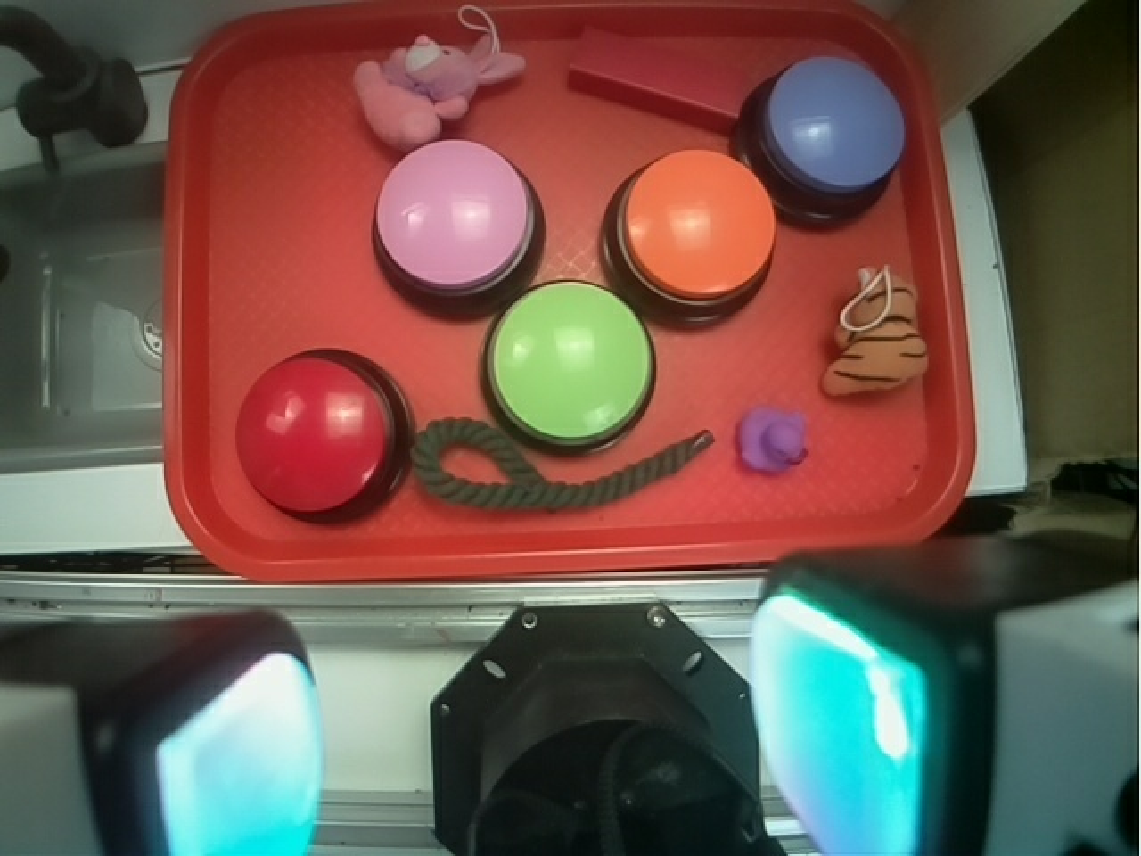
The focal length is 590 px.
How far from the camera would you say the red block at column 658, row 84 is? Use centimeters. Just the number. 29.1
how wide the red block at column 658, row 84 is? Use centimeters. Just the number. 3.4
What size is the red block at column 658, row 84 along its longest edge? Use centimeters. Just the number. 8.9
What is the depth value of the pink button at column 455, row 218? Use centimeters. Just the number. 26.7
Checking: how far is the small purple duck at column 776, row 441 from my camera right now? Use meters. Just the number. 0.288
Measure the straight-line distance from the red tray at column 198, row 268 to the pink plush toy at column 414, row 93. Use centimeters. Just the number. 14.0
